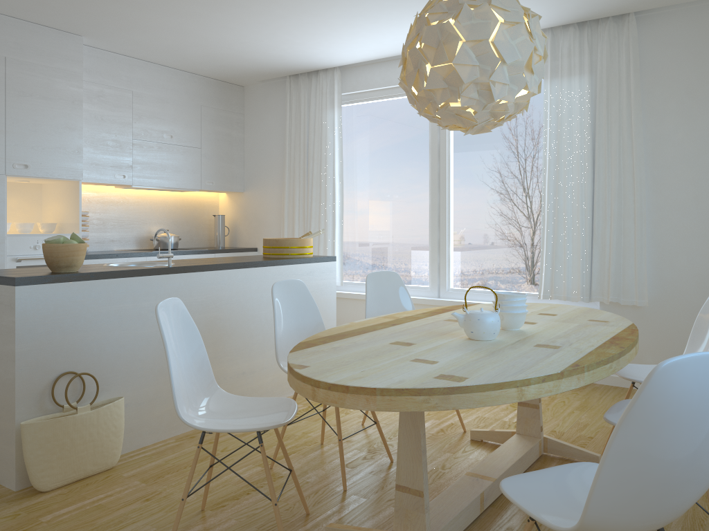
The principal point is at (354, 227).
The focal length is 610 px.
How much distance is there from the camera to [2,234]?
173 inches

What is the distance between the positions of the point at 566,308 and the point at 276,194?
12.1 ft

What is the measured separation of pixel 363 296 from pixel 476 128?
10.8 ft

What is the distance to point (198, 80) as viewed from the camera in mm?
6144

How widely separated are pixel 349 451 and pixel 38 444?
4.83 ft

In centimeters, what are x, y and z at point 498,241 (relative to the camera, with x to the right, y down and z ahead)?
(120, 12, 513)

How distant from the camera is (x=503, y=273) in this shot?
510 cm

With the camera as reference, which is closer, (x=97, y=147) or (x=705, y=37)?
(x=705, y=37)

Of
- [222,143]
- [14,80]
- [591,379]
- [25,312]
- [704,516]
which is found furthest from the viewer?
[222,143]

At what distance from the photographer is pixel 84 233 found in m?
5.25

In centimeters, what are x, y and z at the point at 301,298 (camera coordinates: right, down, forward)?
(-28, 38, 323)

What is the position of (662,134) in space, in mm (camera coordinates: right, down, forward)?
(2182, -655, 4336)

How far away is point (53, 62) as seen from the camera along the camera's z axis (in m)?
4.71

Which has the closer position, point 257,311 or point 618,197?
point 257,311

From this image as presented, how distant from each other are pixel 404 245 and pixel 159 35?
2739 mm

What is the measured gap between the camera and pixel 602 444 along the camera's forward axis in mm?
3304

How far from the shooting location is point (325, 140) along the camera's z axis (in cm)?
595

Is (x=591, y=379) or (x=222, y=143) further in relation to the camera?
(x=222, y=143)

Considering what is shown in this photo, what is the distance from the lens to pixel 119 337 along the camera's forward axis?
10.3ft

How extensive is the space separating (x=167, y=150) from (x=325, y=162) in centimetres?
150

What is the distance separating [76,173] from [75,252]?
6.87ft

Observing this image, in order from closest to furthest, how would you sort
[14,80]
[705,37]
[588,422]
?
1. [588,422]
2. [705,37]
3. [14,80]

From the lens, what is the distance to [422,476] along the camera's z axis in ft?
6.90
